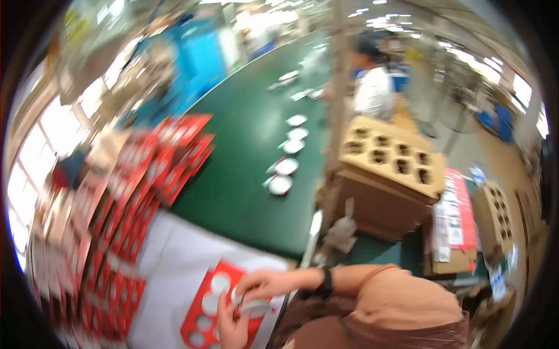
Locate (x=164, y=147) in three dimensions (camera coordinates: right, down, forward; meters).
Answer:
(-0.526, -0.148, 0.679)

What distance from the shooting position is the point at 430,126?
1.72 m

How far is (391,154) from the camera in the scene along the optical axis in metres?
0.47

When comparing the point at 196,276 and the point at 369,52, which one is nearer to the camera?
the point at 196,276

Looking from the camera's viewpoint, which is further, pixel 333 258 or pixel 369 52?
pixel 369 52

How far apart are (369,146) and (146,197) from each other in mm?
885

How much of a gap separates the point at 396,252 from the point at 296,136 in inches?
26.88

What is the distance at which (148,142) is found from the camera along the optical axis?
62.2cm

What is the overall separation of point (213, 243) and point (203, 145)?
488 mm

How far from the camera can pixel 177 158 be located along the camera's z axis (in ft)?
2.37

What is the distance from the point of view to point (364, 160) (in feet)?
1.48

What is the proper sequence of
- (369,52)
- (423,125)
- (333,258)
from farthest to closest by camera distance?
(423,125), (369,52), (333,258)

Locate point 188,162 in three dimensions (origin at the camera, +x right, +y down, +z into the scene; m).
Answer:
(-0.442, -0.082, 0.781)

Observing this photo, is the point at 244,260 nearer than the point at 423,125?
Yes

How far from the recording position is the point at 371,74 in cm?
76.8

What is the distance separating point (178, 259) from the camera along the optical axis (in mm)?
570

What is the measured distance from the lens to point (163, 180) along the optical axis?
2.175 ft

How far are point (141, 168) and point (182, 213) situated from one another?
28.1cm

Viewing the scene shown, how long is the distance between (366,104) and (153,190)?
1.13 m

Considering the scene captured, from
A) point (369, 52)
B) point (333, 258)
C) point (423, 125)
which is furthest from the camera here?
point (423, 125)

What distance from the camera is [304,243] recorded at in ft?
1.91

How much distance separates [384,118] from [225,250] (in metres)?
0.99

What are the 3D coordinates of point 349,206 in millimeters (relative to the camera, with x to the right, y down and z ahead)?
(188, 73, 458)
